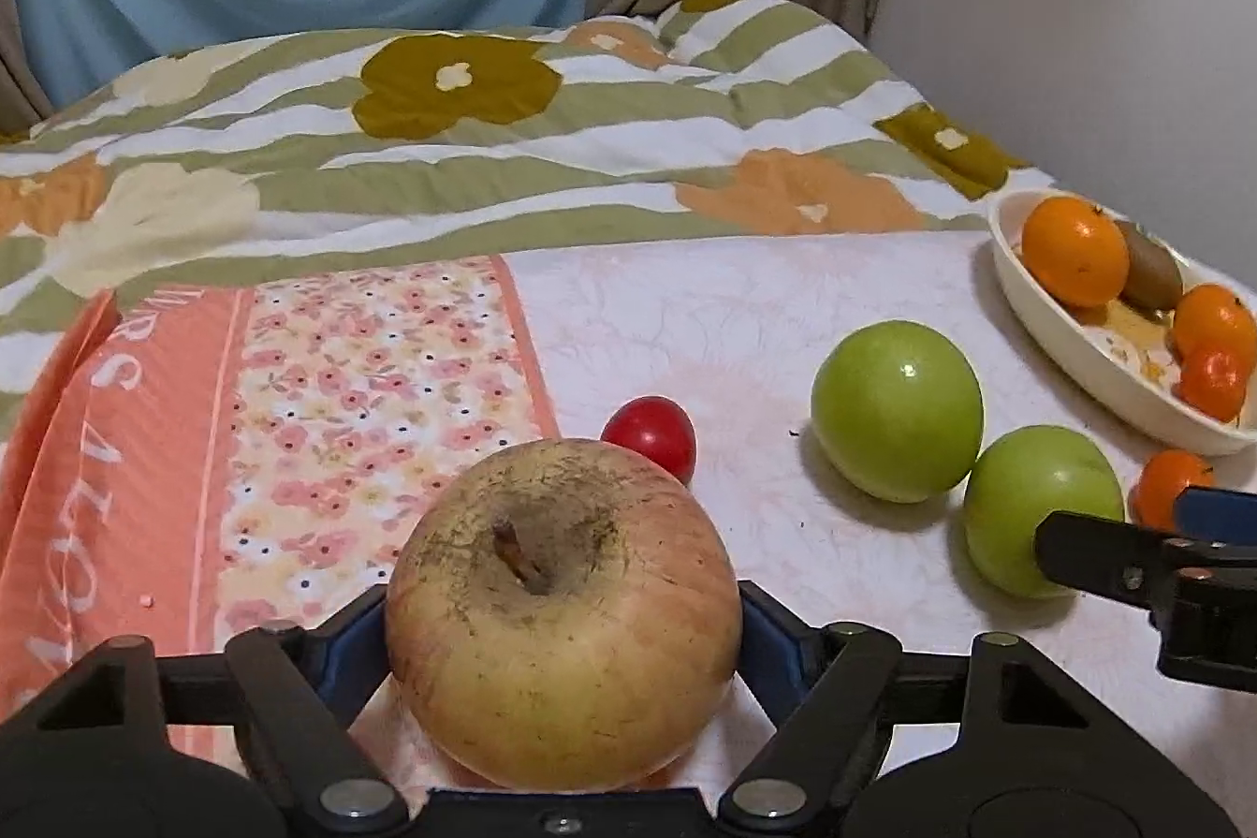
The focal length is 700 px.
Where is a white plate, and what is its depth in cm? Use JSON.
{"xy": [1128, 394], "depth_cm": 21.4}
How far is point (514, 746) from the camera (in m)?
0.108
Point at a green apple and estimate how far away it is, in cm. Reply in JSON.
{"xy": [899, 416], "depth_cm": 17.9}
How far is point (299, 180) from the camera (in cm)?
65.8
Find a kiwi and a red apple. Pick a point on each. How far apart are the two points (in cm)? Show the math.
Kiwi: pixel (1154, 285), depth ≈ 27.5 cm
Red apple: pixel (655, 428), depth ≈ 19.2 cm
Gap in the image plane ≈ 31.2 cm
Depth gap = 27.5 - 19.2 = 8.3 cm
Distance = sqrt(gap in the image plane^2 + depth gap^2) = sqrt(31.2^2 + 8.3^2) = 32.3 cm
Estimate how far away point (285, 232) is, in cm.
62.8
